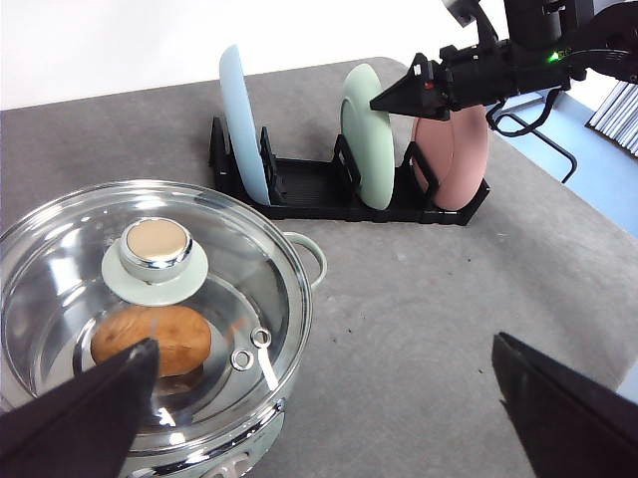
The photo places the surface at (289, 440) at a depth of 436 mm.
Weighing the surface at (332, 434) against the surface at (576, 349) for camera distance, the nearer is the surface at (332, 434).
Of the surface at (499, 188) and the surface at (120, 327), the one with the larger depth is the surface at (499, 188).
